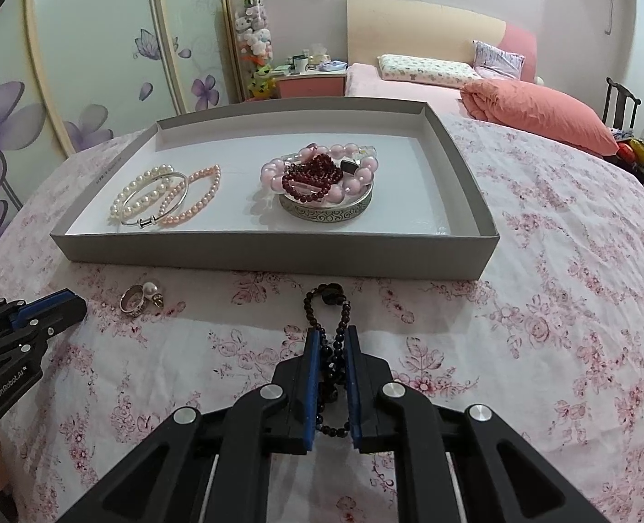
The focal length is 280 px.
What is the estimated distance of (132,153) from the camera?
0.255 meters

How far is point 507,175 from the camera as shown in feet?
0.700

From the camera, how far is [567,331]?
0.373ft

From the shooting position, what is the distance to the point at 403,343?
4.90 inches

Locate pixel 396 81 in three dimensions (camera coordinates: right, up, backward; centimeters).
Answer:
(42.9, 107.3, -138.8)

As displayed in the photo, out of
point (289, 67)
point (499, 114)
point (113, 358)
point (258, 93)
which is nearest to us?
point (113, 358)

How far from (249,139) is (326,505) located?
0.307 metres

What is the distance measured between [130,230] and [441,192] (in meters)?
0.249

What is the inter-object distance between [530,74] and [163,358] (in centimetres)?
255.3

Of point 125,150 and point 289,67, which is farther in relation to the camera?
point 289,67

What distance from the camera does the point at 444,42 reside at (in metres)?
1.416

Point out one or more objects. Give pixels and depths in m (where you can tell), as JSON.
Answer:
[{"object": "dark bead bracelet", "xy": [332, 322]}, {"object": "tray", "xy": [268, 256], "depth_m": 0.142}]

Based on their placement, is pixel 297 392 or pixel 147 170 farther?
pixel 147 170

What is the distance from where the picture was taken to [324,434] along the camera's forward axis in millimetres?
100

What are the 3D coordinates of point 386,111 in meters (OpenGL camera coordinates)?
(0.065, 0.157, -0.260)

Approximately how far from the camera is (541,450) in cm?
7.7

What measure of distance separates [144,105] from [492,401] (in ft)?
5.066

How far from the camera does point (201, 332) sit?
0.135m
